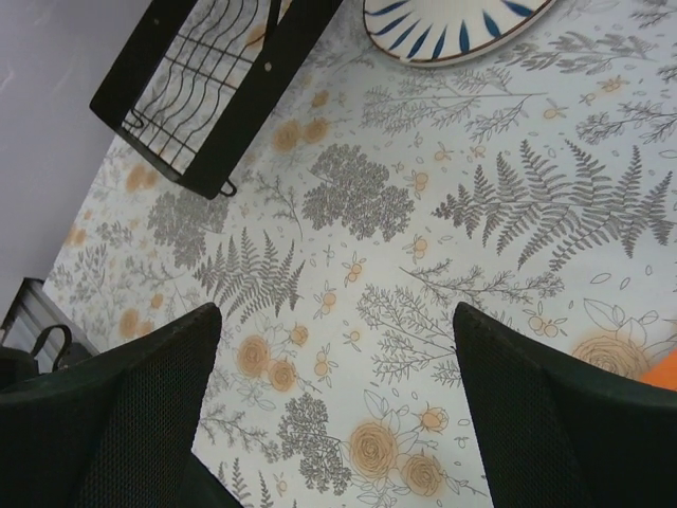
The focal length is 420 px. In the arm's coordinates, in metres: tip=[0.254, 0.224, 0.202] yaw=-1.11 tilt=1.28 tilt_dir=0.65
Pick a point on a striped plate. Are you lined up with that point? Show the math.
Striped plate: at (455, 20)
Where the gripper would land if lowered straight down: (472, 361)
Gap right in the image ≈ 0.021 m (measured in the arm's xy plane; from this camera angle, the point appears left of the landing spot)
Gap up in the image ≈ 0.298 m
Image right, in the arm's axes = (cos(yaw), sin(yaw)) = (cos(-1.11), sin(-1.11)) = (0.445, -0.896)
Image up, in the arm's axes = (-sin(yaw), cos(yaw)) = (0.896, 0.445)
Move = gap right × image right + gap up × image up = 0.021 × (0.445, -0.896) + 0.298 × (0.896, 0.445) = (0.276, 0.114) m
Goal = tip + move = (0.254, 0.224) + (0.276, 0.114) = (0.530, 0.338) m
Distance to move = √(0.276² + 0.114²) = 0.299 m
Lined up (within 0.02 m)? 0.299 ≥ 0.02, so no
